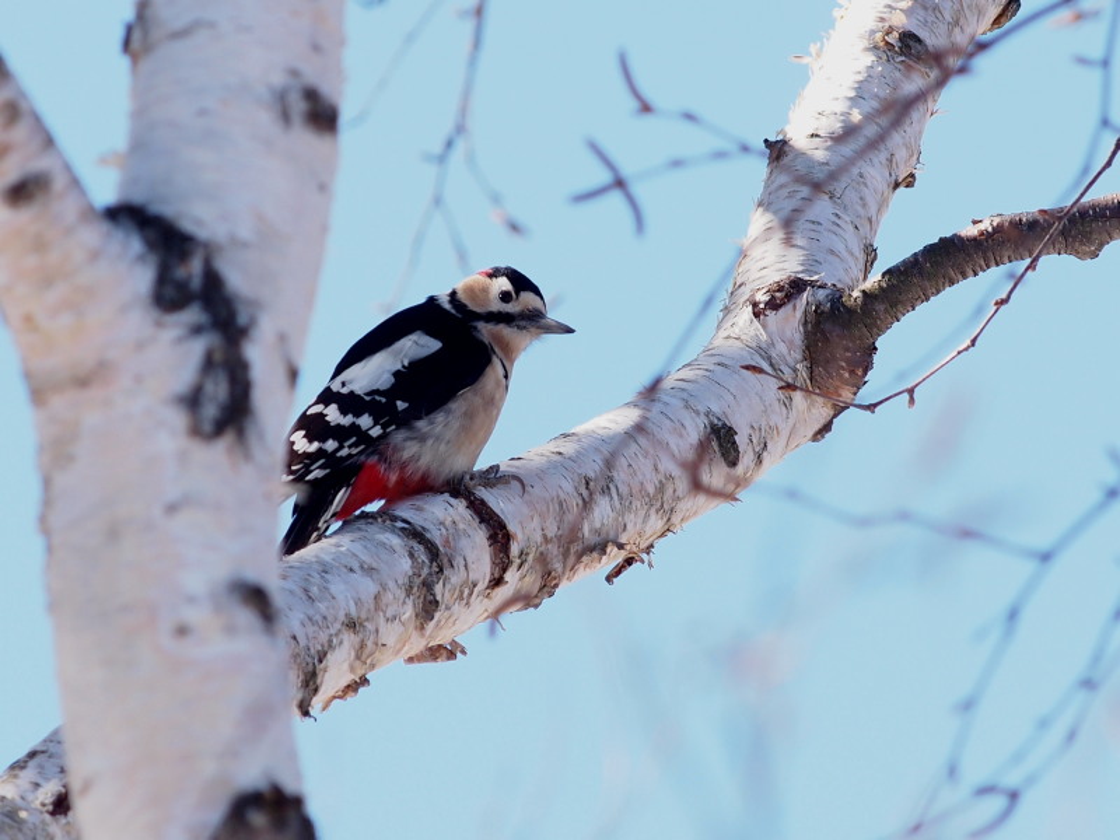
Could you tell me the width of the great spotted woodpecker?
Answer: Approx. 9.3 centimetres
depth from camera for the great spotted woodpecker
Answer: Approx. 113.6 centimetres
